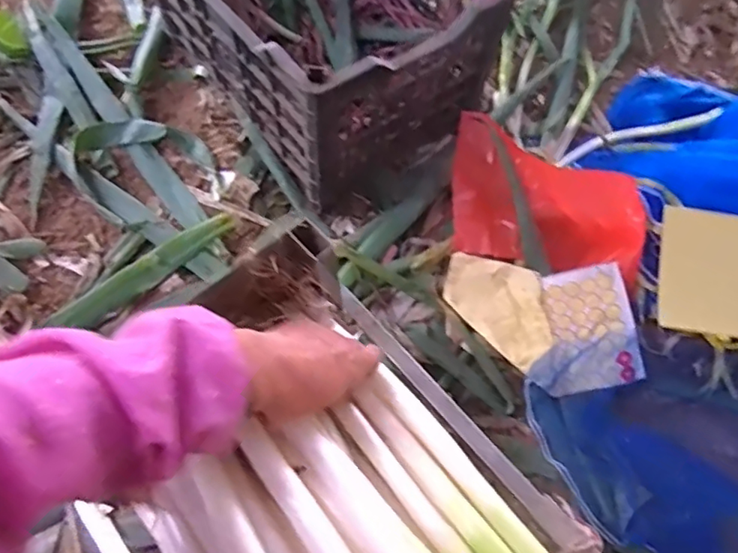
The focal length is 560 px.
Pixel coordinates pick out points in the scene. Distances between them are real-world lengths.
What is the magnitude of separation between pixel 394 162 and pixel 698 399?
1.746ft

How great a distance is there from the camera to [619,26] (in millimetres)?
1039

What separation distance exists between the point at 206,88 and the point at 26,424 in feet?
2.547

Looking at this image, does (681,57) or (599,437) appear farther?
(681,57)

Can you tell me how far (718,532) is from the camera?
676 millimetres

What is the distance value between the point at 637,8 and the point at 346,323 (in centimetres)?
85.8

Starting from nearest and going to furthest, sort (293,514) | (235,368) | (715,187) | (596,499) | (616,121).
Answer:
(235,368) < (293,514) < (596,499) < (715,187) < (616,121)

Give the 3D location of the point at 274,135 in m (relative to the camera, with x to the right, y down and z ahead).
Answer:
(-0.142, -0.211, 0.844)

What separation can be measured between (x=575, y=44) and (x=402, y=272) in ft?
1.831

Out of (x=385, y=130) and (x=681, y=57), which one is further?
(x=681, y=57)

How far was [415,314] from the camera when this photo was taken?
0.787 metres

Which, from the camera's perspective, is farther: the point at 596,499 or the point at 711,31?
the point at 711,31

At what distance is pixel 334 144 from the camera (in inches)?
31.40

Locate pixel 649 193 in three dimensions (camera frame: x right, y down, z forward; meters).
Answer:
(0.383, -0.113, 0.769)

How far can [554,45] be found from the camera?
1.005m

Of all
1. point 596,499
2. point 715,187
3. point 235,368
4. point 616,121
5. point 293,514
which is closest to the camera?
point 235,368

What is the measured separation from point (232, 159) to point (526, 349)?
0.519 metres

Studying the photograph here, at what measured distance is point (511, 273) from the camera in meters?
0.784

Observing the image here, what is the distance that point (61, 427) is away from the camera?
11.07 inches

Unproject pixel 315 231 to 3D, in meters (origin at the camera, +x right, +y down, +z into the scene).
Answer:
(-0.046, -0.038, 0.484)

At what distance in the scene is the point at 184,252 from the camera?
0.790 metres

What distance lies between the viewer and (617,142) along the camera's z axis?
874 millimetres

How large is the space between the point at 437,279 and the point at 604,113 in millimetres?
451
